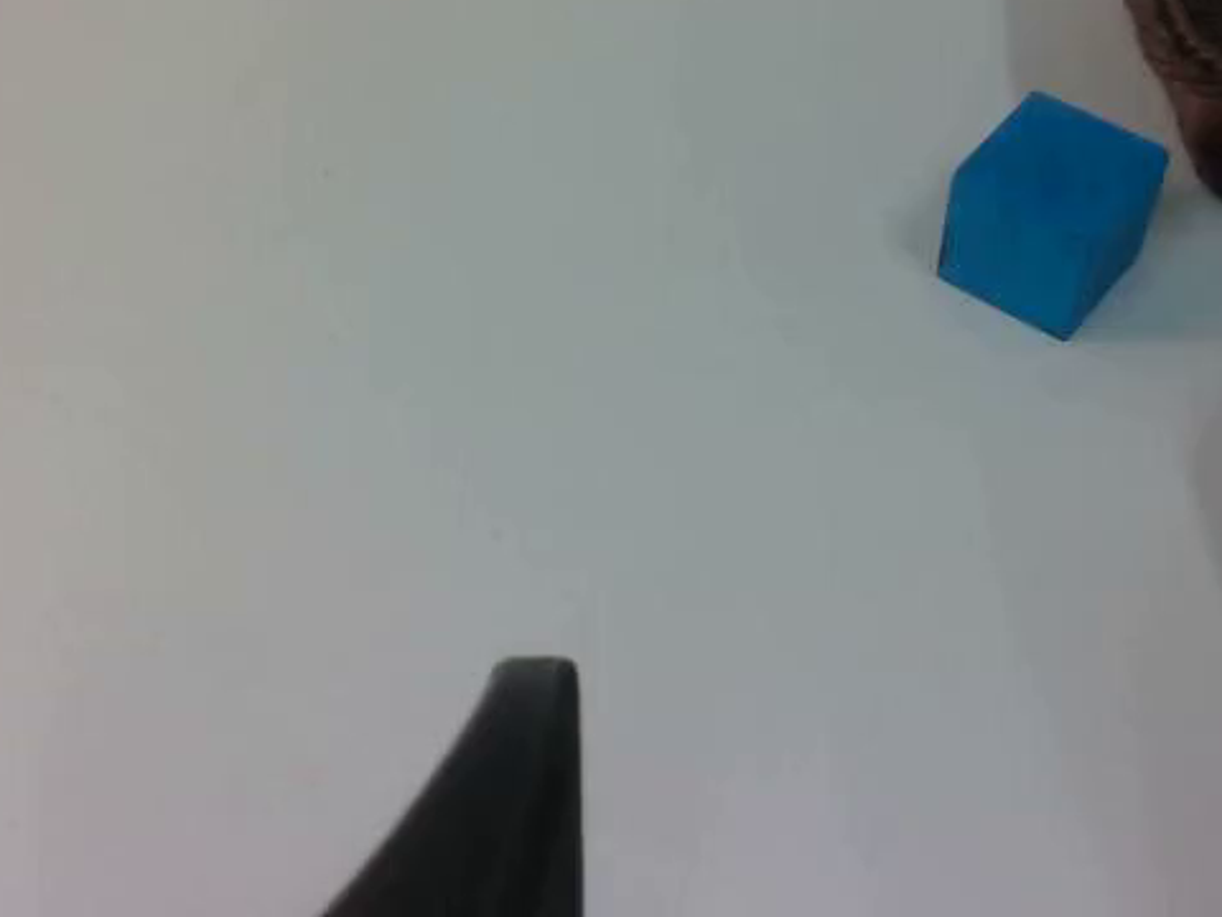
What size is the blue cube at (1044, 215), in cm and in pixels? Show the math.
Physical span ≈ 6.9 cm
Endpoints: (998, 310), (1094, 116)
Span in pixels = sqrt((1094 - 998)^2 + (310 - 116)^2) = 216 px
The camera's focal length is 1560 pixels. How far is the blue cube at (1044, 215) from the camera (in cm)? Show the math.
Depth = focal length * physical span / span in pixels = 1560 * 6.9 / 216 = 49.8 cm
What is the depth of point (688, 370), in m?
0.508
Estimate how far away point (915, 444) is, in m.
0.485
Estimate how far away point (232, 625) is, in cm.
45.5
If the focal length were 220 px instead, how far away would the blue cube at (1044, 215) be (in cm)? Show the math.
Depth = focal length * physical span / span in pixels = 220 * 6.9 / 216 = 7.0 cm
